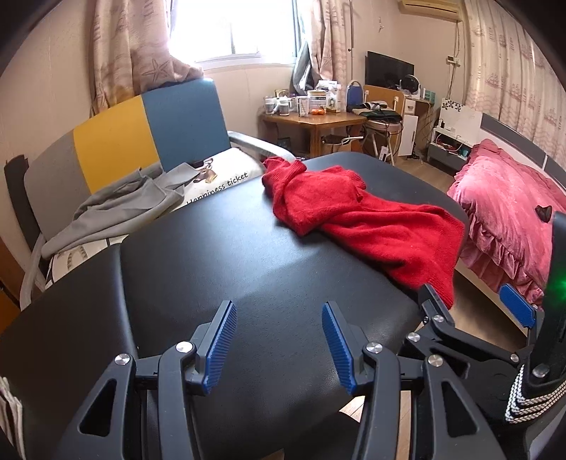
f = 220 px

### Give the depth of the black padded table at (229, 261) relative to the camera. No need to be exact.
41 cm

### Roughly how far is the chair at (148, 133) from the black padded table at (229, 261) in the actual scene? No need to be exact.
83 cm

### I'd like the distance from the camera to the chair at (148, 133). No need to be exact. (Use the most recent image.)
78 cm

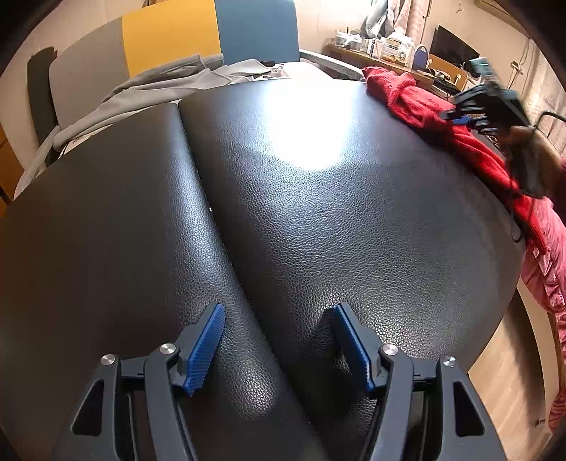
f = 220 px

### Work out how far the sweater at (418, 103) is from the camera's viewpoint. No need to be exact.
31 cm

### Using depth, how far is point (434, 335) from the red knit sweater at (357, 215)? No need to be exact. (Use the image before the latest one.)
35 cm

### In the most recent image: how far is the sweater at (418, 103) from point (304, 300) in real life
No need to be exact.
47 cm

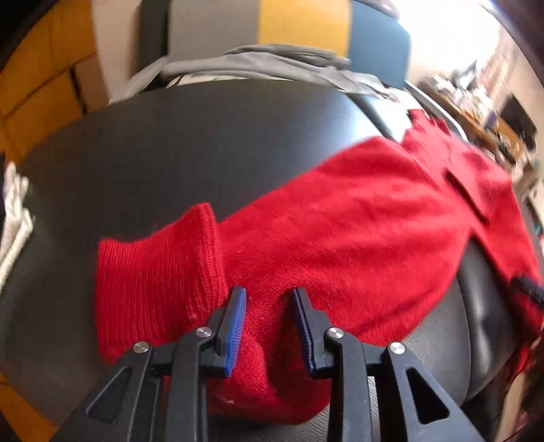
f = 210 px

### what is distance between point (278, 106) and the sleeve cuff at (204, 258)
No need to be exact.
26 cm

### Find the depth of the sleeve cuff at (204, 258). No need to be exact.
12 cm

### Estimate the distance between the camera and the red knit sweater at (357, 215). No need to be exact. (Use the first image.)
42 cm

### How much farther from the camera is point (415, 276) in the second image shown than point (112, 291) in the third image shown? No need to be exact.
4 cm

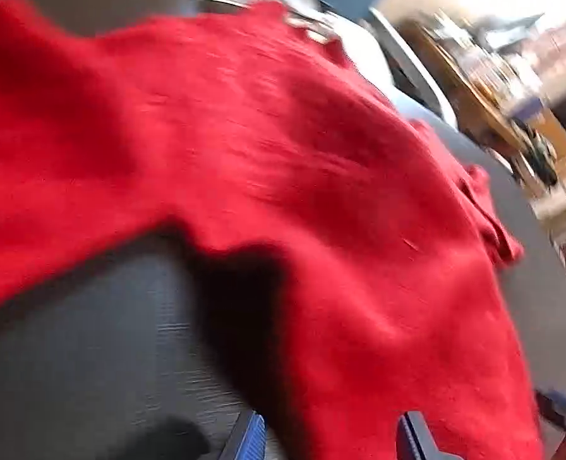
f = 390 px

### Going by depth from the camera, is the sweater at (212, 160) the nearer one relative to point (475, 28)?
yes

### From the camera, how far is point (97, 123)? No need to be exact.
16 cm

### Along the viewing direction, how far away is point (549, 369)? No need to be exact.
36 cm

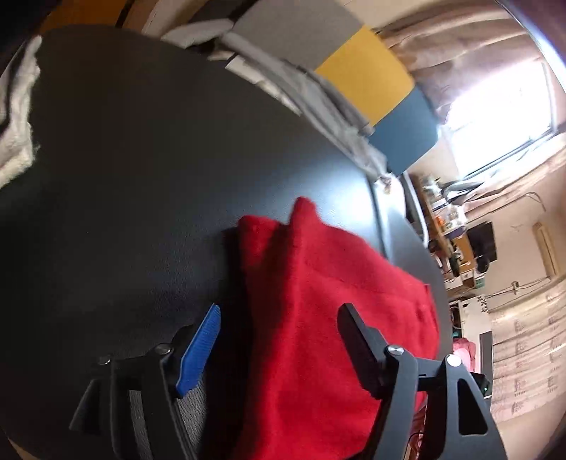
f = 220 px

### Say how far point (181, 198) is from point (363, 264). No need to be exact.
20 cm

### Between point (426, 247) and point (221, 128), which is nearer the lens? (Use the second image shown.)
point (426, 247)

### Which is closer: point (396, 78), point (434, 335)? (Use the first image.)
point (434, 335)

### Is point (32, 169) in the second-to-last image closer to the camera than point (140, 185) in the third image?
yes

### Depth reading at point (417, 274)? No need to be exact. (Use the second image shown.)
16 cm

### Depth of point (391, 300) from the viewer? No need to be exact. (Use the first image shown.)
32 cm

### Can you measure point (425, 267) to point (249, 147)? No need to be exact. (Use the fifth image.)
68 cm

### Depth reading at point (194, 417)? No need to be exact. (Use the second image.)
9 cm

